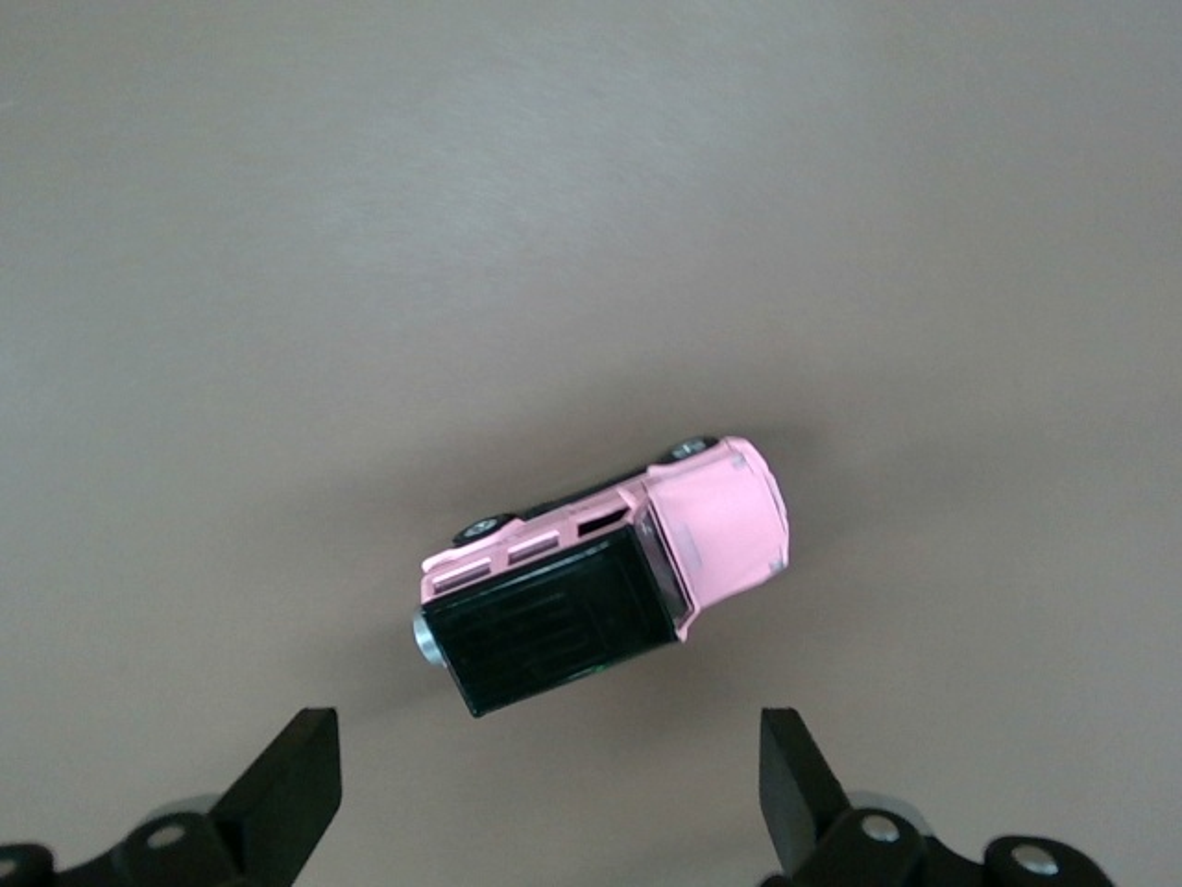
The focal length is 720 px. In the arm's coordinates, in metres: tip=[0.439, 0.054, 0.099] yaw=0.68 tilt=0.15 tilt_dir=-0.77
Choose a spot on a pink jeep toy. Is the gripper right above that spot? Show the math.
Pink jeep toy: at (547, 592)
Where the gripper would land: (559, 605)
Gap right in the picture ≈ -0.003 m
Gap up in the picture ≈ 0.005 m
Picture right, in the arm's axes = (cos(yaw), sin(yaw)) = (cos(0.68), sin(0.68)) = (0.778, 0.629)
Picture up, in the arm's axes = (-sin(yaw), cos(yaw)) = (-0.629, 0.778)
Move = gap right × picture right + gap up × picture up = -0.003 × (0.778, 0.629) + 0.005 × (-0.629, 0.778) = (-0.005, 0.002) m
Target = tip + move = (0.439, 0.054) + (-0.005, 0.002) = (0.434, 0.056) m
Length of the move = √((-0.005)² + 0.002²) = 0.005 m
Lined up (within 0.02 m)? 0.005 < 0.02, so yes
